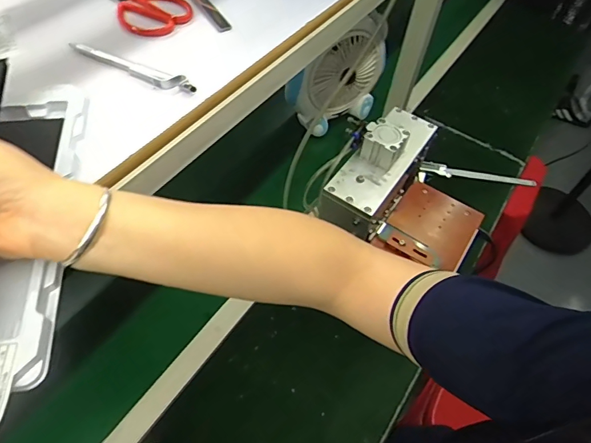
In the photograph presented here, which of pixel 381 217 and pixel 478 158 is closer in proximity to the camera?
pixel 381 217

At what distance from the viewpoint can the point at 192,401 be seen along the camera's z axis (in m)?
0.66

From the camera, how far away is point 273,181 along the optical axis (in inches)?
46.13

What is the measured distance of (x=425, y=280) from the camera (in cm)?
31.7

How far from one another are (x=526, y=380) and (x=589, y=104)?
101.23 inches

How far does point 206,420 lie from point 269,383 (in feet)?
0.35

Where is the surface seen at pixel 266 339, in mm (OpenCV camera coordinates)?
(-47, 195, 721)

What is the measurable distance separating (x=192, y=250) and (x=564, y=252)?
204.2cm

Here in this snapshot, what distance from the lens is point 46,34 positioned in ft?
1.61

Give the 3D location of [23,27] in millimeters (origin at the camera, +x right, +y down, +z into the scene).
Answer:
(-305, -217, 488)

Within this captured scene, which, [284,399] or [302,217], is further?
[284,399]

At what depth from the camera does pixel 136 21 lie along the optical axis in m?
0.50

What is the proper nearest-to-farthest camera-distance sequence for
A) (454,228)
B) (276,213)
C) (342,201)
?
(276,213) < (342,201) < (454,228)

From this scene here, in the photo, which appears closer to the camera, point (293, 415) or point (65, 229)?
point (65, 229)

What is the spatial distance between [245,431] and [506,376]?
490 mm

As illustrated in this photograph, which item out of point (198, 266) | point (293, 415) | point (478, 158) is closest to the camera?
point (198, 266)

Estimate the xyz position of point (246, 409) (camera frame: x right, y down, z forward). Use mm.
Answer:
(-75, 289, 674)

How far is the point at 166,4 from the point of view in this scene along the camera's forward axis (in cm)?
50.9

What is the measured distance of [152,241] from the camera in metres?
0.29

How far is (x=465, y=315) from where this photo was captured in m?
0.29

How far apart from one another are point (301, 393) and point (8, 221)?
21.10 inches

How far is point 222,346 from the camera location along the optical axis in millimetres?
704

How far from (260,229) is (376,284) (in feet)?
0.33
